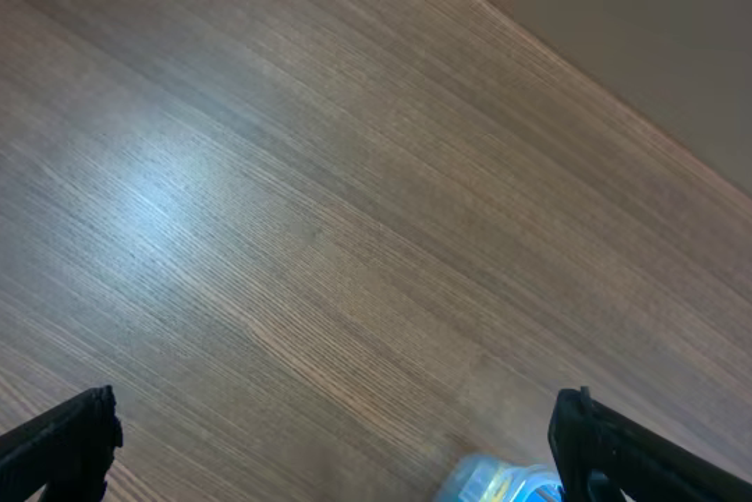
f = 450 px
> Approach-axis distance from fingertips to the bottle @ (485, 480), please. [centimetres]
Approximately 15.8 centimetres.
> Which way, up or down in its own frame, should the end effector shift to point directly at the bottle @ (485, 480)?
Move down.
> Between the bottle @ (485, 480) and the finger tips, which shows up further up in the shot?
The finger tips are further up in the shot.
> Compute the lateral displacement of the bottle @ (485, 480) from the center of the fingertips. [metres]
Looks like 0.111 metres to the right.
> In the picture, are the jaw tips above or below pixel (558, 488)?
In the picture, the jaw tips are above pixel (558, 488).
